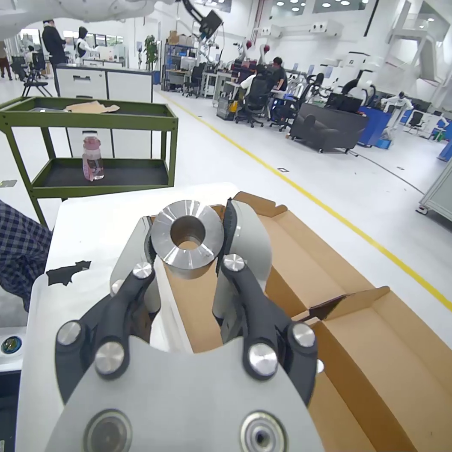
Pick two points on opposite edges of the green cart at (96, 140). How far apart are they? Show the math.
Real size ~ 66.4 cm
Edges: (17, 165), (176, 117)
Apparent size = sqrt((176 - 17)**2 + (165 - 117)**2) = 166 px
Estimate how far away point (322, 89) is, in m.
3.02
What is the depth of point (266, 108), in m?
3.97
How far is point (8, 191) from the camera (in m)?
1.52
